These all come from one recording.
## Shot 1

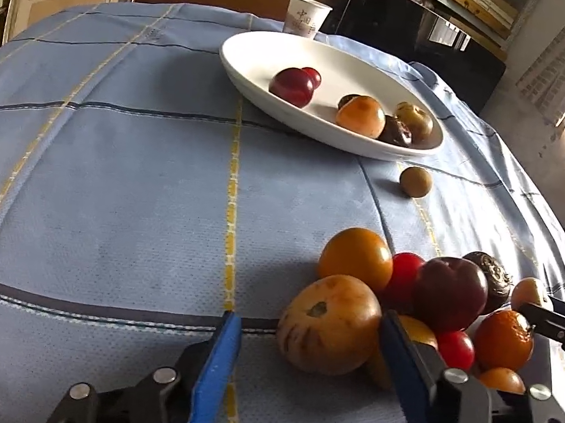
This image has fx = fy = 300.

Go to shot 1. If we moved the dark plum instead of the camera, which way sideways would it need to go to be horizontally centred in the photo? Left.
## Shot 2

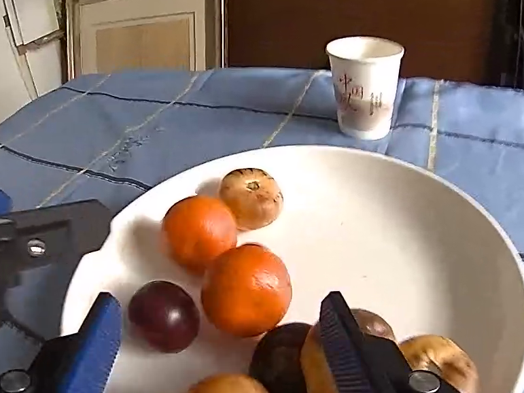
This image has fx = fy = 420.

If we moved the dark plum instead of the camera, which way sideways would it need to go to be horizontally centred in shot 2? Right.
